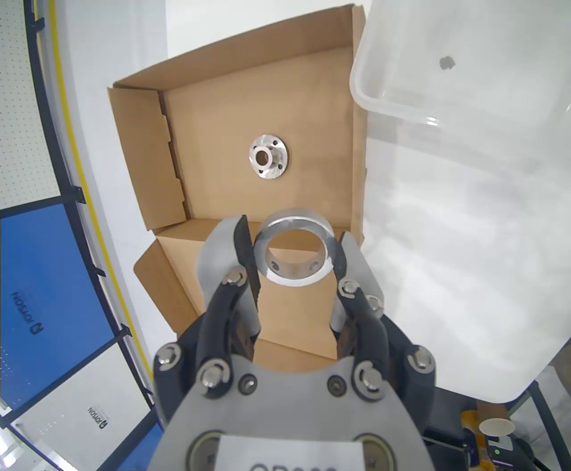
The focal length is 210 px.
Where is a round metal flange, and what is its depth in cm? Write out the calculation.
Pixel: (267, 156)
Edge pixels: (259, 136), (279, 176)
Span in the image = sqrt((279 - 259)^2 + (176 - 136)^2) = 45 px
Physical span ≈ 5.7 cm
Depth = focal length * physical span / span in the image = 210 * 5.7 / 45 = 26.6 cm
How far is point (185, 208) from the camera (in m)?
0.366
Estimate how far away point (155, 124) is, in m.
0.297
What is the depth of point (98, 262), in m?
1.516
